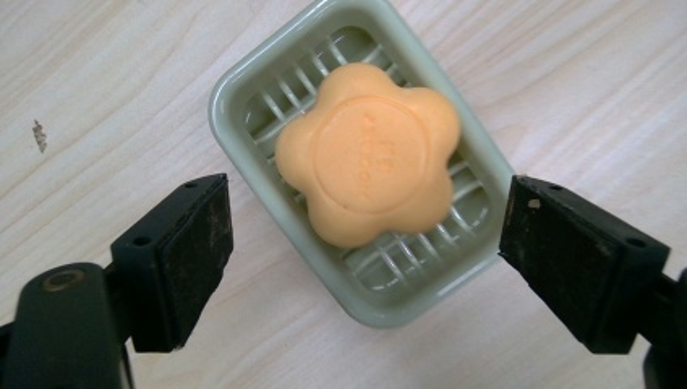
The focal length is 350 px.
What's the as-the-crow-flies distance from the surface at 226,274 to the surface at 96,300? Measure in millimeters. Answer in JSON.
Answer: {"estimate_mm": 116}
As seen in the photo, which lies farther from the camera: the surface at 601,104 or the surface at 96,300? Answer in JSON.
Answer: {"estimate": "surface at 601,104"}
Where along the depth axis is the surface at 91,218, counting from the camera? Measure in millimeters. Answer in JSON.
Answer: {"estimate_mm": 176}
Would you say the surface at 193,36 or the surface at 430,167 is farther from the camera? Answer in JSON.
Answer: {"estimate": "surface at 193,36"}
